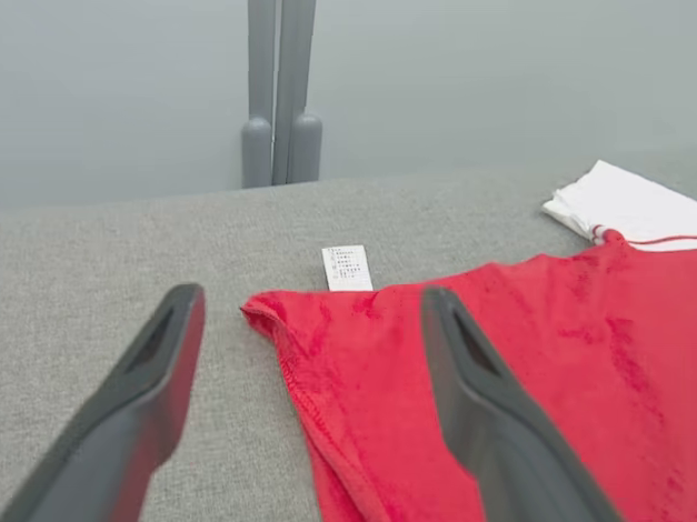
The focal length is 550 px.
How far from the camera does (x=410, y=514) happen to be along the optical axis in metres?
0.24

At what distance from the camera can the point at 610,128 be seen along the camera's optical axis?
3.082ft

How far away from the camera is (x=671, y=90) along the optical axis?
3.026 feet

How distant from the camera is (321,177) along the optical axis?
2.629 feet

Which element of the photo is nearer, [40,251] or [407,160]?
[40,251]

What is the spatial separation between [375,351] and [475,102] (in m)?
0.61

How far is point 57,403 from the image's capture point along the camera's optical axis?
25.2cm

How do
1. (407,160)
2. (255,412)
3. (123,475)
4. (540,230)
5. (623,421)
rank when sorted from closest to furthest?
1. (123,475)
2. (255,412)
3. (623,421)
4. (540,230)
5. (407,160)

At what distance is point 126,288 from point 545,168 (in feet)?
1.16

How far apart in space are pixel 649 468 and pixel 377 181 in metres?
0.26

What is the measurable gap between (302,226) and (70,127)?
1.311 ft

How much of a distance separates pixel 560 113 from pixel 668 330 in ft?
2.04

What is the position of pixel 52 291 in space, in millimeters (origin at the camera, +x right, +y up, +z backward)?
(-173, -18, -302)

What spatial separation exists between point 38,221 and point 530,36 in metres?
0.66

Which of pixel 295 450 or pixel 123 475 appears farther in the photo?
pixel 295 450

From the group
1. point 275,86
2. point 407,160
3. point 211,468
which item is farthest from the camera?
point 407,160

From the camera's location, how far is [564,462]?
71mm

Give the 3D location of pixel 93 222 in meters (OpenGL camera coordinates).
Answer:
(-0.173, 0.027, -0.357)

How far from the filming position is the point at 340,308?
0.30m

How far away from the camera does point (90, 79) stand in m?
0.58

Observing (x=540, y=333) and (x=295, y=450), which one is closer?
(x=295, y=450)

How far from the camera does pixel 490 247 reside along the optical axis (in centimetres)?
38.1

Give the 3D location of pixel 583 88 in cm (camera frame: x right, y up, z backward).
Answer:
(35.0, 26.0, -85.3)
